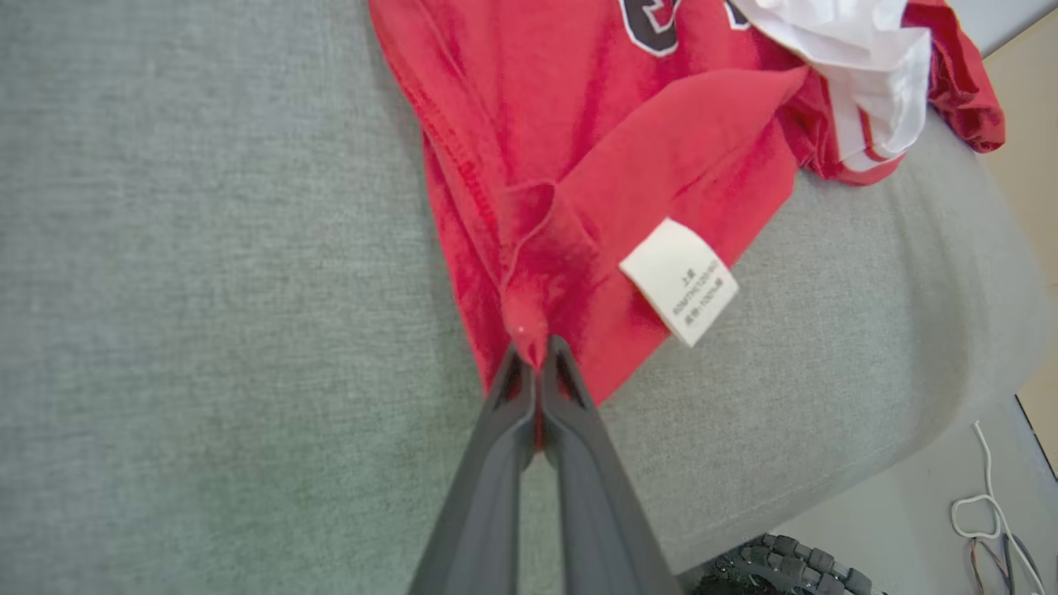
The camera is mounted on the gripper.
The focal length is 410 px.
Estimate how far from the lens the white label is. (Unit: cm) Number only.
Answer: 13.6
Does the white label measure less than 5.6 cm from side to side?
Answer: yes
